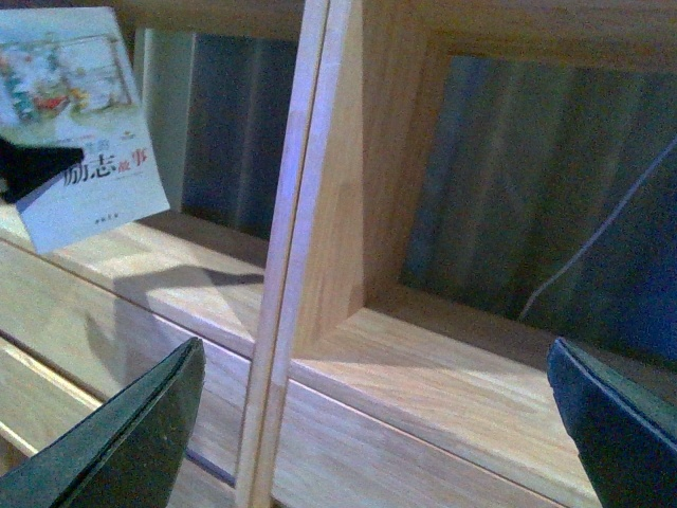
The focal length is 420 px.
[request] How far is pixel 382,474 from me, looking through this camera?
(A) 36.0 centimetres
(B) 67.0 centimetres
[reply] A
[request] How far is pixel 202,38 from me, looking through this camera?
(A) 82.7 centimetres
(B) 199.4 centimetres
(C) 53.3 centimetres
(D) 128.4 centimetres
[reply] A
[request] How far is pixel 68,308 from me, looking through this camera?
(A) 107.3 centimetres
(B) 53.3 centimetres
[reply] B
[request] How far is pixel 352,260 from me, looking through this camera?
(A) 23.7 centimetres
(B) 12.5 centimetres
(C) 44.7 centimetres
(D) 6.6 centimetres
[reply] C
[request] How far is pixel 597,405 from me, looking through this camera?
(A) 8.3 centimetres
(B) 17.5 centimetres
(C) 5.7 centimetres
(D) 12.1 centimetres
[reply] A
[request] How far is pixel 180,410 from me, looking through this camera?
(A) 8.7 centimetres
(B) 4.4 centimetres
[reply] A
